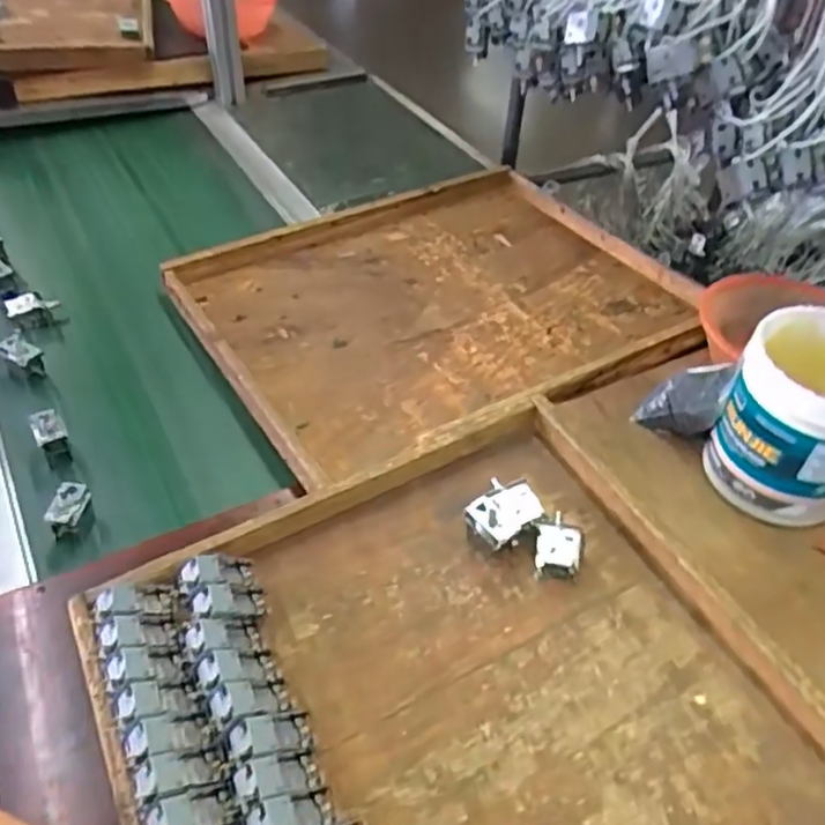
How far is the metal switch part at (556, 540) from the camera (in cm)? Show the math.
Endpoints: (559, 510), (559, 576)
True size: about 4.8 cm
Size in pixels = 576 - 510 = 66 px
Focal length: about 740 px
Depth = focal length * true size / size in pixels = 740 * 4.8 / 66 = 53.8 cm
